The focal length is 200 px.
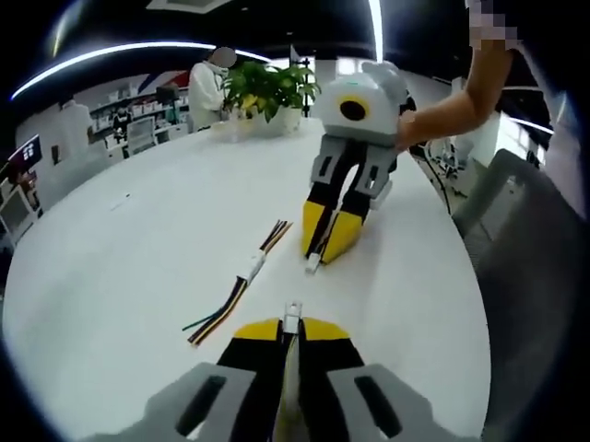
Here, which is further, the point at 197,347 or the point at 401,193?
the point at 401,193

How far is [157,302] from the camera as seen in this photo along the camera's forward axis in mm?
127

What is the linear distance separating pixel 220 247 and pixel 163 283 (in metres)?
0.071

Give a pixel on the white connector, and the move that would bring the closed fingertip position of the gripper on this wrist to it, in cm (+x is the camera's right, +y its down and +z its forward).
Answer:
[292,318], offset (0.2, 1.1, -0.1)

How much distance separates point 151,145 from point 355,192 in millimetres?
3298

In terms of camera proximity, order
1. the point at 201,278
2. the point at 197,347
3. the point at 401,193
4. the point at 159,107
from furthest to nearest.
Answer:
1. the point at 159,107
2. the point at 401,193
3. the point at 201,278
4. the point at 197,347

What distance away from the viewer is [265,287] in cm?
15.3

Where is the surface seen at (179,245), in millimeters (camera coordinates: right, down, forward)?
(-126, 19, 187)

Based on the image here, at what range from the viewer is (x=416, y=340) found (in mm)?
109

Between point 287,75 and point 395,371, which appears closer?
point 395,371

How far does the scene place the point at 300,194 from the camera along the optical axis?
28.8 centimetres

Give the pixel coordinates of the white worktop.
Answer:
(120, 267)

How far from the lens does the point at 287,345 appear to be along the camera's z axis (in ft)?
0.351

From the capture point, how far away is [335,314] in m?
0.134

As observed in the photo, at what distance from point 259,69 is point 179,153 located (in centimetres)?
41.7

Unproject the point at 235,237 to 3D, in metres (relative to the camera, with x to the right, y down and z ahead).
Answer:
(-0.063, 0.009, 0.204)

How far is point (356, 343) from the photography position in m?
0.114

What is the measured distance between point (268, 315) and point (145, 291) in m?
0.119

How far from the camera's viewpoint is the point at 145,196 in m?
0.285
